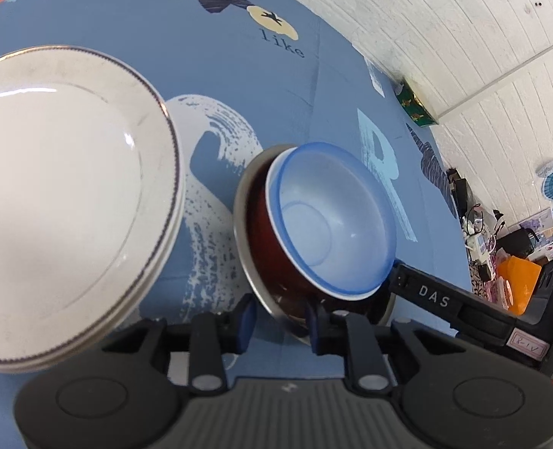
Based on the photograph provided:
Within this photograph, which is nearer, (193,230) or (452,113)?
(193,230)

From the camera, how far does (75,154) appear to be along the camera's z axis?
133 millimetres

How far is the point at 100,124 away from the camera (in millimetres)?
141

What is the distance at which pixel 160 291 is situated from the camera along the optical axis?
0.154 m

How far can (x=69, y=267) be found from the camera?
0.384ft

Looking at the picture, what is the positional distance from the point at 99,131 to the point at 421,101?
705mm

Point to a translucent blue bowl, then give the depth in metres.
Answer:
(332, 222), 0.204 metres

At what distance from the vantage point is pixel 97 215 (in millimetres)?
133

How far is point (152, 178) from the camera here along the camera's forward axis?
0.144m

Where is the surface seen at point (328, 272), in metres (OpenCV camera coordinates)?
(0.034, 0.032, 0.184)

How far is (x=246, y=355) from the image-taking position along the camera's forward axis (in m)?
0.168

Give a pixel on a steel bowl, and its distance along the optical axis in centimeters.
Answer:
[243,222], 14.9 centimeters

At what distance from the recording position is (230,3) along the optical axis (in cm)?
34.6

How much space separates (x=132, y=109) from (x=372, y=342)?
0.171 metres

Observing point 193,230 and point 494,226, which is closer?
point 193,230

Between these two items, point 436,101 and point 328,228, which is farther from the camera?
point 436,101

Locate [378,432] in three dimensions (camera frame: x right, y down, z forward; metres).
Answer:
(0.020, 0.041, 0.042)

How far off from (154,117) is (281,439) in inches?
6.33

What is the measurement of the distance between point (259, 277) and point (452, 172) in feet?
3.501

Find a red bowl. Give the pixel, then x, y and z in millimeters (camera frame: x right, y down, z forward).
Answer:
(268, 252), at (-4, 15, 146)
